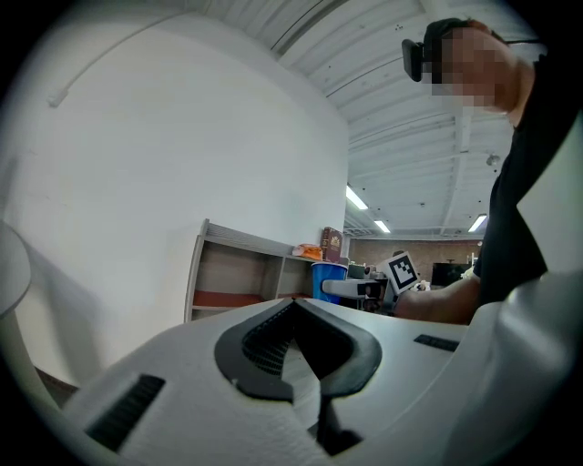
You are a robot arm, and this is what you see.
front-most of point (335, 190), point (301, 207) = Point (301, 207)
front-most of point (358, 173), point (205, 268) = Point (205, 268)
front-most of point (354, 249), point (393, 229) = Point (393, 229)
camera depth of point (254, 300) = 519 mm
